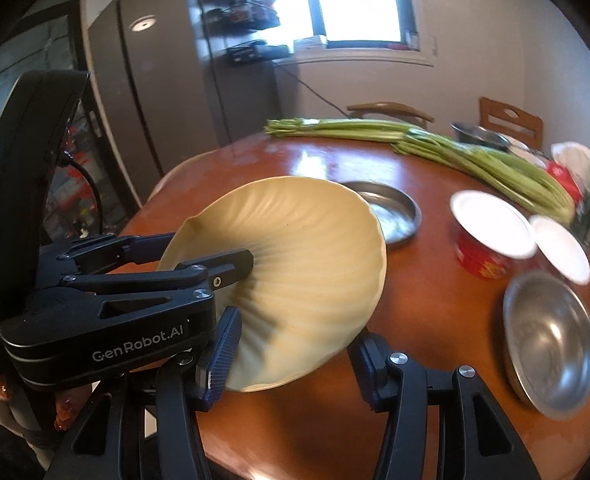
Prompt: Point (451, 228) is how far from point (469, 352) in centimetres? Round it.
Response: 17 centimeters

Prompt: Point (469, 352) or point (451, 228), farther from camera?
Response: Point (451, 228)

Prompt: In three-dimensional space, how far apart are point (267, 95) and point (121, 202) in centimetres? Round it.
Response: 133 centimeters

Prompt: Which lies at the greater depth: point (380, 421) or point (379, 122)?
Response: Point (379, 122)

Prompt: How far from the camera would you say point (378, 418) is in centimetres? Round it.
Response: 12 centimeters

